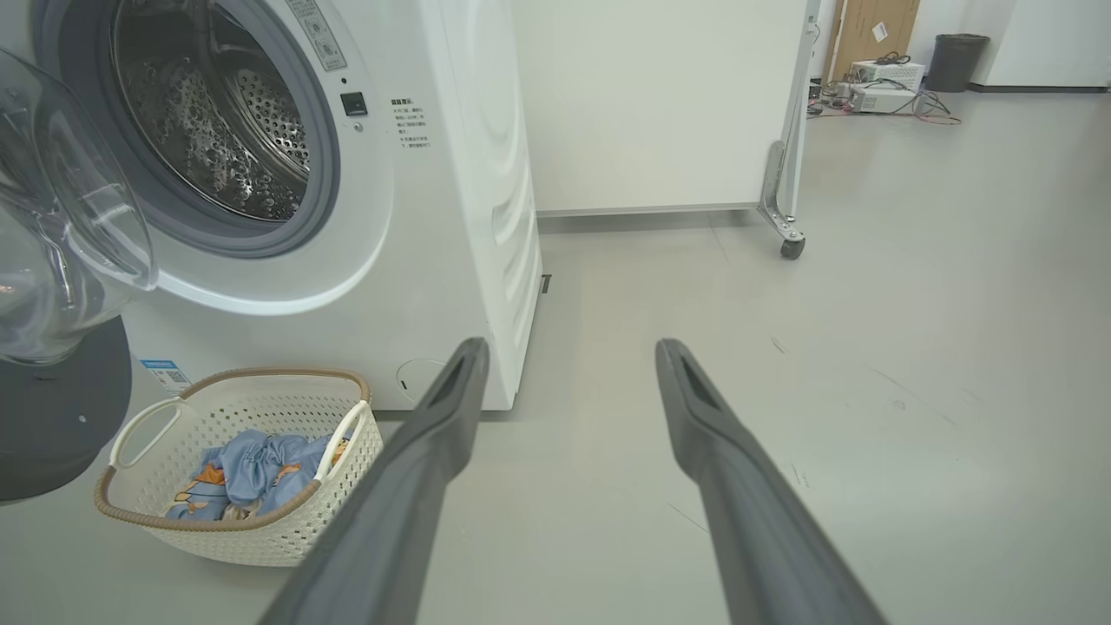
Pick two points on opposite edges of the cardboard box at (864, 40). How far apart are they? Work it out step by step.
Real size ≈ 44.3 cm
Edge pixels: (829, 40), (909, 40)
Size in the image = 909 - 829 = 80 px
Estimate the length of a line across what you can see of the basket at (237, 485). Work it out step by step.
Real size ≈ 25.8 cm
Edge pixels: (234, 562), (242, 370)
Size in the image = sqrt((242 - 234)^2 + (562 - 370)^2) = 192 px
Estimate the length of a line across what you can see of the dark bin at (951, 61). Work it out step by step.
Real size ≈ 21.9 cm
Edge pixels: (932, 57), (975, 67)
Size in the image = sqrt((975 - 932)^2 + (67 - 57)^2) = 44 px
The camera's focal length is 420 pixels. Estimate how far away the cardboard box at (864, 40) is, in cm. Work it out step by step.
Distance from the camera = focal length * real size / size in the image = 420 * 44.3 / 80 = 232.6 cm
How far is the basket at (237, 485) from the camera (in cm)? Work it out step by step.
Distance from the camera = focal length * real size / size in the image = 420 * 25.8 / 192 = 56.4 cm
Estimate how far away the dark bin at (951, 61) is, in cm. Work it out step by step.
Distance from the camera = focal length * real size / size in the image = 420 * 21.9 / 44 = 209.0 cm
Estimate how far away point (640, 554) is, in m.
0.496
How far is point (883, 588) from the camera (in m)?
0.435
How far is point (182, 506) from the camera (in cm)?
48.7
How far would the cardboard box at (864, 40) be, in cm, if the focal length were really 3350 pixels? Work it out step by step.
Distance from the camera = focal length * real size / size in the image = 3350 * 44.3 / 80 = 1855.1 cm
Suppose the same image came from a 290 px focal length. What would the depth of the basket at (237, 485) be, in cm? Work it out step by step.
Distance from the camera = focal length * real size / size in the image = 290 * 25.8 / 192 = 39.0 cm
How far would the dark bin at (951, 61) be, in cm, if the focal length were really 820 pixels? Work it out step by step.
Distance from the camera = focal length * real size / size in the image = 820 * 21.9 / 44 = 408.1 cm
